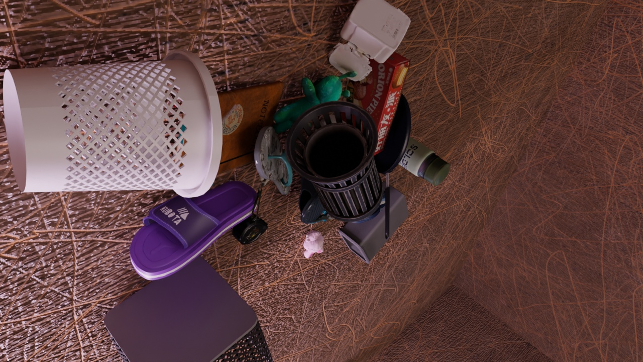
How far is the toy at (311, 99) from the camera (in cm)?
90.9
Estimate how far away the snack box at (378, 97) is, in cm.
102.5
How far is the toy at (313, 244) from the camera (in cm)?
132.3
